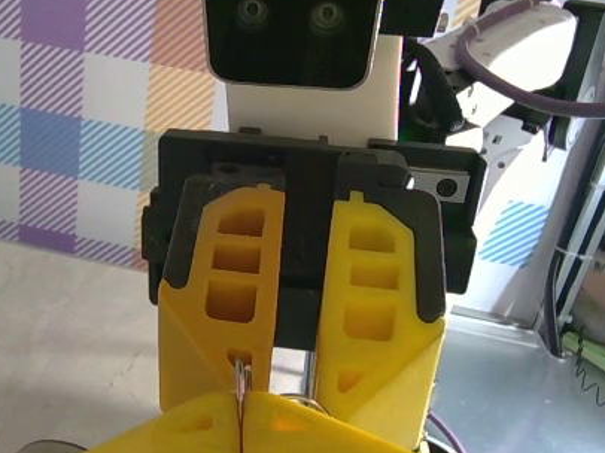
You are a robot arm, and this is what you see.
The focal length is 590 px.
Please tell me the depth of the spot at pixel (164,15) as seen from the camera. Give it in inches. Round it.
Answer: About 27 inches.
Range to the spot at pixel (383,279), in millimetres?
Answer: The camera is 135 millimetres from the spot at pixel (383,279).
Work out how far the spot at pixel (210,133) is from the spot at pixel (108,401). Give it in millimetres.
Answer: Looks like 435 millimetres.
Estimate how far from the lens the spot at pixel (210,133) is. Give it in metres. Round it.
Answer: I'd say 0.17 metres.
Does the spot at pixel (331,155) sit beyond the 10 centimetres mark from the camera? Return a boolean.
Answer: true
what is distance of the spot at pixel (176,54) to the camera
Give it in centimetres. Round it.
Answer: Looks like 71 centimetres.
